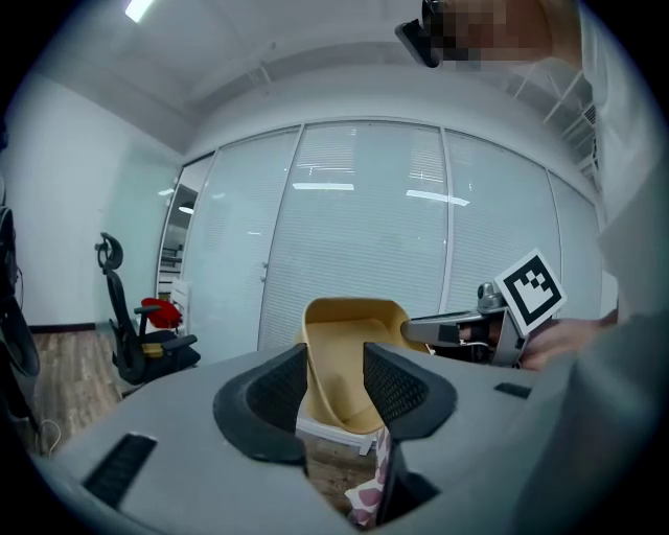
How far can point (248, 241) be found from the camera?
105.7cm

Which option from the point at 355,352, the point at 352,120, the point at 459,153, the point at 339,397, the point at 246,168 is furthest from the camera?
the point at 246,168

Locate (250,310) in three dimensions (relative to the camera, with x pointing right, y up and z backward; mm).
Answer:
(-599, -316, -1002)

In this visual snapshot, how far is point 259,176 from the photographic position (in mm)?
1101

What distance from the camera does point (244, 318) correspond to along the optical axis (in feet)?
3.313

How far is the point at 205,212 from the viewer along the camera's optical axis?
121.5 cm

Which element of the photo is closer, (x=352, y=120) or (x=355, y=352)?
(x=355, y=352)

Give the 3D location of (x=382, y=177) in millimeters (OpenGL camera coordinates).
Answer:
(290, 561, -896)

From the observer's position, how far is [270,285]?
3.240ft

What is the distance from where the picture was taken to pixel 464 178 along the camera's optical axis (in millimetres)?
786

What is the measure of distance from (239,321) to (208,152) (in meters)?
1.970

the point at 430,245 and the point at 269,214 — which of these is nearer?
the point at 430,245

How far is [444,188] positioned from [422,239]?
382 millimetres

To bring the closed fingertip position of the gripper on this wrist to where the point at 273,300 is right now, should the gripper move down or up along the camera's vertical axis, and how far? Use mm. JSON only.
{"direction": "down", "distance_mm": 173}

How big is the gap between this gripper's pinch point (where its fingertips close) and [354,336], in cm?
5.7

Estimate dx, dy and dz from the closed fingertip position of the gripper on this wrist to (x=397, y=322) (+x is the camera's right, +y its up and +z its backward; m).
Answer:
(0.072, -0.020, -0.079)

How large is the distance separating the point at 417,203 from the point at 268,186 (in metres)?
1.051

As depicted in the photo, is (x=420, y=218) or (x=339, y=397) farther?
(x=420, y=218)

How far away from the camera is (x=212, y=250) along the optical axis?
1140mm

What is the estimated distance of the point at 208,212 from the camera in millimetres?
1203

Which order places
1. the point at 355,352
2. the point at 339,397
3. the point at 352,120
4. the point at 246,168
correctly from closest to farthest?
1. the point at 339,397
2. the point at 355,352
3. the point at 352,120
4. the point at 246,168

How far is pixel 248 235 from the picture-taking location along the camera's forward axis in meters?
1.062

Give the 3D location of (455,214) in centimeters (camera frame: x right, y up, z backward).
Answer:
(71.6, 30.8, -79.1)

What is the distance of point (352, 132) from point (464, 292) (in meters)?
1.321

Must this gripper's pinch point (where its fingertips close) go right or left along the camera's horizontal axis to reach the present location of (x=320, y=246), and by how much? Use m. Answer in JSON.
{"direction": "left", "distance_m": 0.102}

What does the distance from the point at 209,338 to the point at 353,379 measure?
155.2 cm

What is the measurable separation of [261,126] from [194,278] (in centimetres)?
158.7
